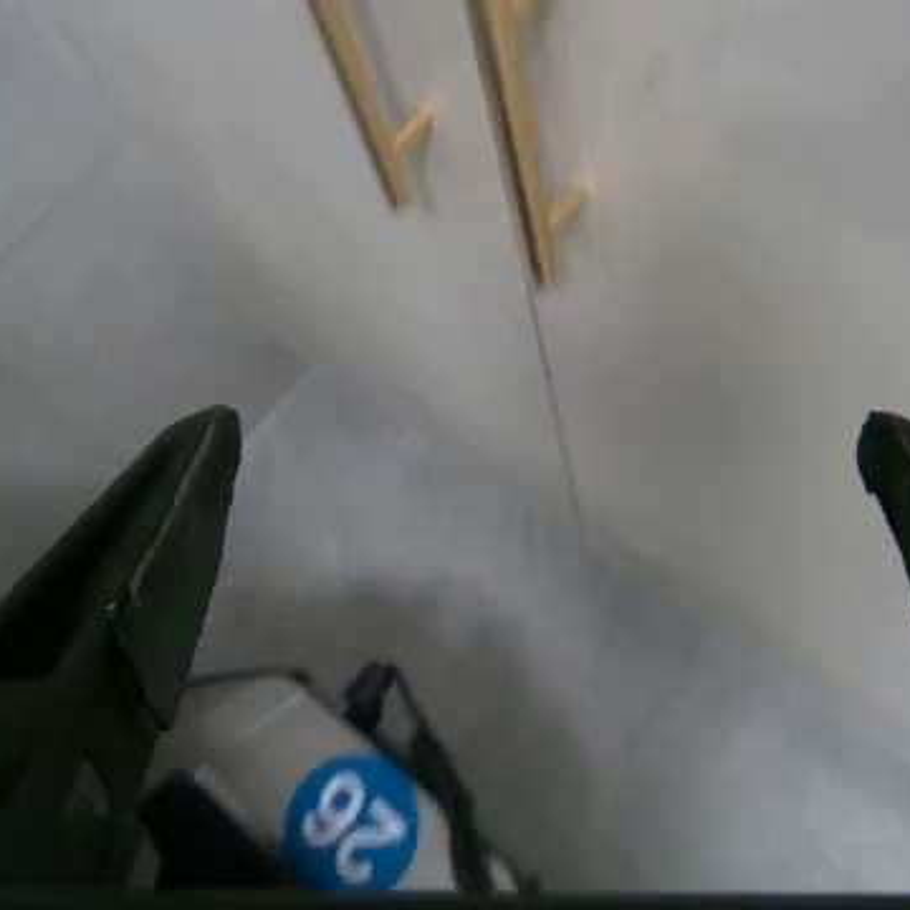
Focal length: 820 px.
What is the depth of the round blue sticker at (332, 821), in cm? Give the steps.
Physical span ≈ 9.3 cm
Edges: (286, 821), (418, 821)
Span in pixels = 418 - 286 = 132 px
Distance = focal length · physical span / span in pixels = 820 · 9.3 / 132 = 57.8 cm
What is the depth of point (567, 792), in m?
0.785
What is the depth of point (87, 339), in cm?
74.7
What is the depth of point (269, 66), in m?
0.391
